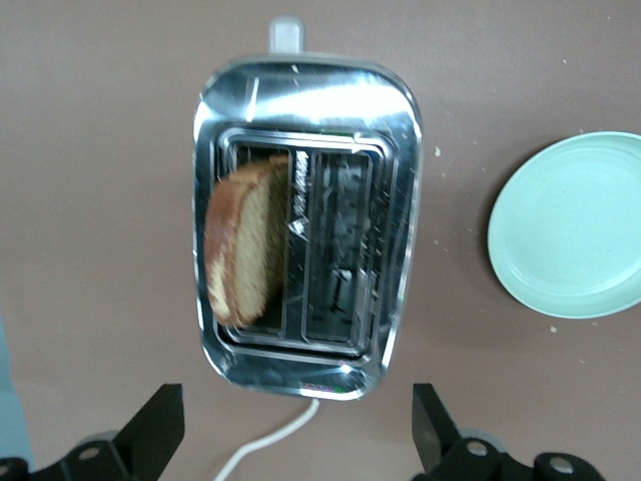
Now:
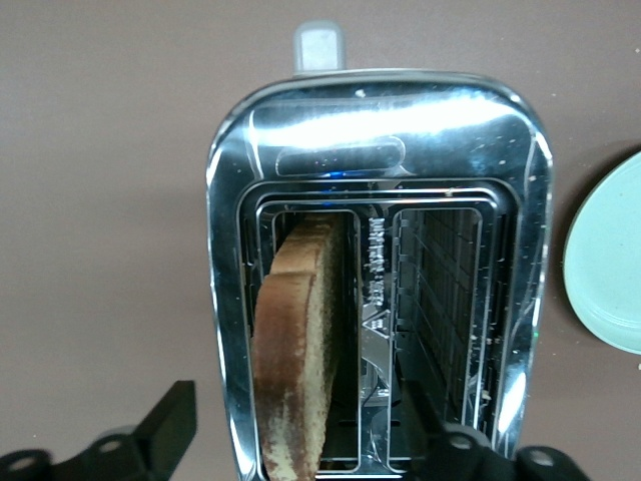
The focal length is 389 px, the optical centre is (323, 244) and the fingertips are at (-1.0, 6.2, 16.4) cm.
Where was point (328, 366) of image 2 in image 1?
[272, 266]
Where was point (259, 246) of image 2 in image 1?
[226, 167]
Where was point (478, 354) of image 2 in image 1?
[367, 259]
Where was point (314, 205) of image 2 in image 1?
[264, 142]
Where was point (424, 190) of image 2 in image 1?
[336, 139]
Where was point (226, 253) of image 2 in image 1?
[203, 168]
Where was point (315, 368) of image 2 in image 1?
[252, 249]
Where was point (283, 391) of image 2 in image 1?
[220, 244]
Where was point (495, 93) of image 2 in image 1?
[381, 77]
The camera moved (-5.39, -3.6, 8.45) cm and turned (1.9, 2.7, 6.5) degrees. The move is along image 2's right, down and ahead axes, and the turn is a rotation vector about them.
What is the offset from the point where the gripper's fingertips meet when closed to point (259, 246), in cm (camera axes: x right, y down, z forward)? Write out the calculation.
In image 1: (226, 167)
Lens distortion: small
Corrected for the turn = (226, 167) rotated by (-1.9, -2.7, -6.5) degrees = (199, 192)
Shift in x = 199 - 259 = -60 px
Pixels from centre = 199 - 323 = -124 px
Depth = (focal length · move right - pixels from centre · move ahead) / shift = (389 · (-5.39) - (-124) · 8.45) / (-60) = (-2096.71 - (-1047.8)) / (-60) = -1048.91 / (-60) = 17.5 cm
Right of the camera = (x - centre x) · depth / focal length = (259 - 323) · 17.5 / 389 = -2.9 cm
Down from the camera = (y - centre y) · depth / focal length = (246 - 244) · 17.5 / 389 = 0.1 cm
From the fingertips = (right, down, depth) - fingertips = (-2.9, 0.1, 17.5) - (-1.0, 6.2, 16.4) = (-1.9, -6.1, 1.1) cm
Would closing now pinch that exact spot? no
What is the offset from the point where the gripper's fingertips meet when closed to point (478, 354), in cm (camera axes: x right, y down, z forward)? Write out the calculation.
In image 1: (367, 259)
Lens distortion: small
Corrected for the turn = (367, 259) rotated by (-1.9, -2.7, -6.5) degrees = (351, 268)
Shift in x = 351 - 478 = -127 px
Pixels from centre = 351 - 323 = 28 px
Depth = (focal length · move right - pixels from centre · move ahead) / shift = (389 · (-5.39) - 28 · 8.45) / (-127) = (-2096.71 - 236.6) / (-127) = -2333.31 / (-127) = 18.4 cm
Right of the camera = (x - centre x) · depth / focal length = (478 - 323) · 18.4 / 389 = 7.3 cm
Down from the camera = (y - centre y) · depth / focal length = (354 - 244) · 18.4 / 389 = 5.2 cm
From the fingertips = (right, down, depth) - fingertips = (7.3, 5.2, 18.4) - (-1.0, 6.2, 16.4) = (8.3, -1.0, 2.0) cm
Would closing now pinch that exact spot? no
